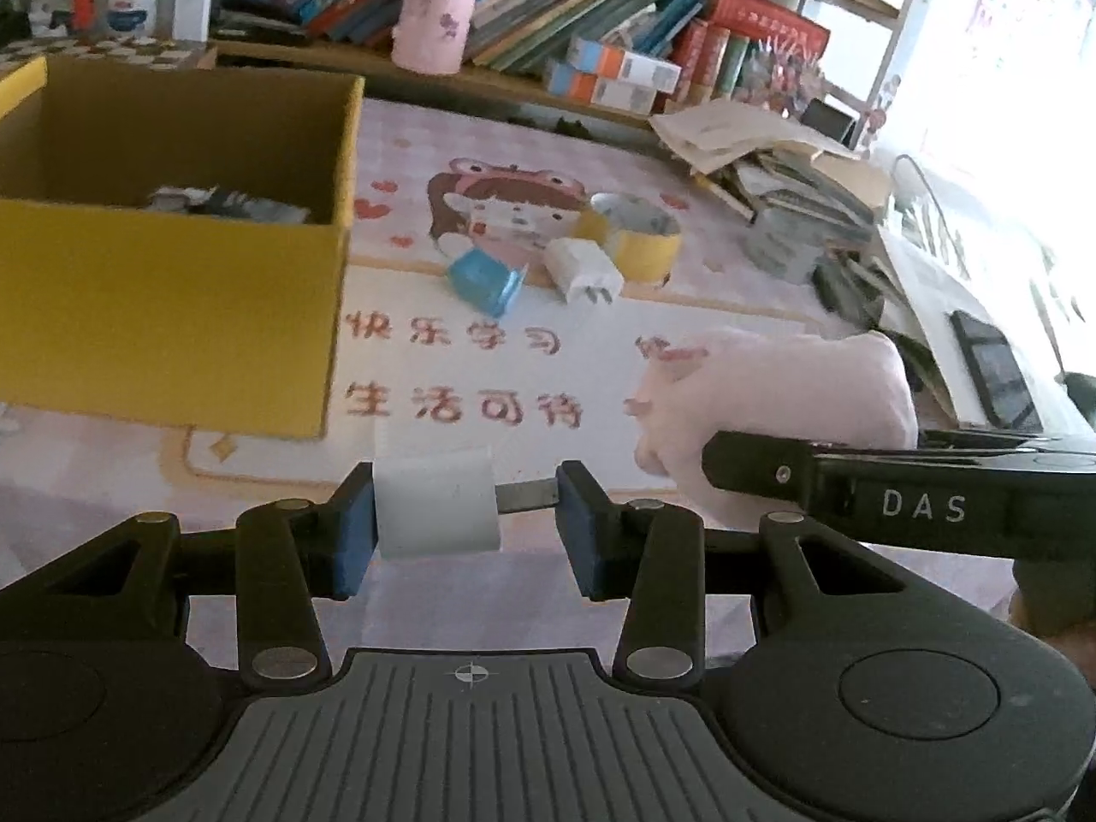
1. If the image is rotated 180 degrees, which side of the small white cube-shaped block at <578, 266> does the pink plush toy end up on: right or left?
left
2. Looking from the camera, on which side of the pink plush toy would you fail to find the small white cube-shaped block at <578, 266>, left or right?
right
